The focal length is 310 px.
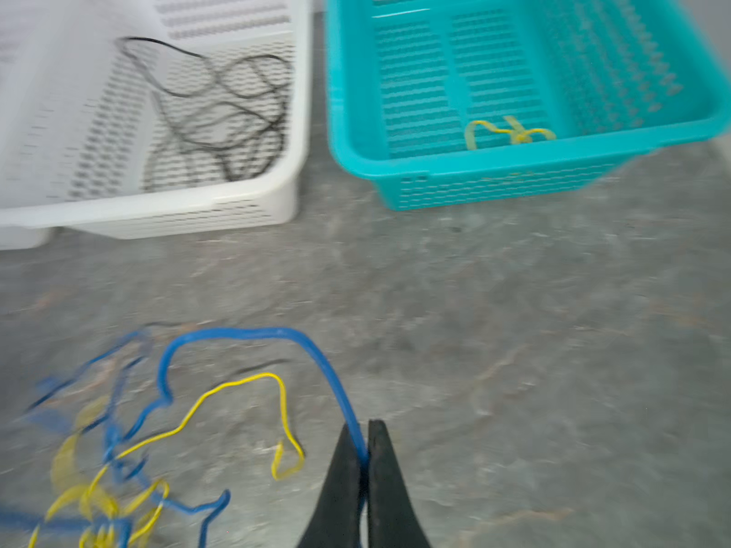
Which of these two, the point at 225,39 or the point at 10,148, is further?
the point at 225,39

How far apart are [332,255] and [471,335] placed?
0.14m

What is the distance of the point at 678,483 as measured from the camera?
0.712ft

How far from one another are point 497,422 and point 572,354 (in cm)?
8.0

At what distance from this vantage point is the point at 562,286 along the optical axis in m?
0.27

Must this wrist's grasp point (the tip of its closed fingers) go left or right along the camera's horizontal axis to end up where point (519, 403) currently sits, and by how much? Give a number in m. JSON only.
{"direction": "right", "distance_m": 0.120}

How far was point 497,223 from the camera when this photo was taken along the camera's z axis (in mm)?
292

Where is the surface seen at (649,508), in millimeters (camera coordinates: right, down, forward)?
(191, 148, 214)

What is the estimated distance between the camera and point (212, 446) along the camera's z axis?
0.25 meters

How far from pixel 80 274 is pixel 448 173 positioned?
0.38m

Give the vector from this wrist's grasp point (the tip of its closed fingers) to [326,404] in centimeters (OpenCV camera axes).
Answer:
(-2.9, 5.2, 15.8)

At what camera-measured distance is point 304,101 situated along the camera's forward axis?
22.1cm

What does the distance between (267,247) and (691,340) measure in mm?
366

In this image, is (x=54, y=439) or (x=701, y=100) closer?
(x=701, y=100)

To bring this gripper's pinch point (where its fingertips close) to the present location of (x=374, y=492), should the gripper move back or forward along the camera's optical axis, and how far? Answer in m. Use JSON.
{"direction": "back", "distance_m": 0.026}

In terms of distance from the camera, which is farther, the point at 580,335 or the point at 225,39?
the point at 225,39

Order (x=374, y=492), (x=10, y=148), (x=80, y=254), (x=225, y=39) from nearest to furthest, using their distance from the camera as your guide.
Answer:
(x=374, y=492) < (x=10, y=148) < (x=80, y=254) < (x=225, y=39)

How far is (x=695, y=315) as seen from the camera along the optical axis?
0.25 meters

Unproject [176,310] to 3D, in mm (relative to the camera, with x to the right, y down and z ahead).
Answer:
(-181, 33, 293)

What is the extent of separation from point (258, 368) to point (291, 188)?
5.81 inches

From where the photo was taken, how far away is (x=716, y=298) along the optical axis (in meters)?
0.25

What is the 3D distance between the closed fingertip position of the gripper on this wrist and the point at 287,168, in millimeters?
165

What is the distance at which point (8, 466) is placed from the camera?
26.1 cm

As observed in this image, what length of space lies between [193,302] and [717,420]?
429mm

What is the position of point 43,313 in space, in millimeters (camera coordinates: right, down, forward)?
(-324, 37, 306)

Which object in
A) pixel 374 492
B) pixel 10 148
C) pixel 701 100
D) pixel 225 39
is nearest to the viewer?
pixel 374 492

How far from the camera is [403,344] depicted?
264 mm
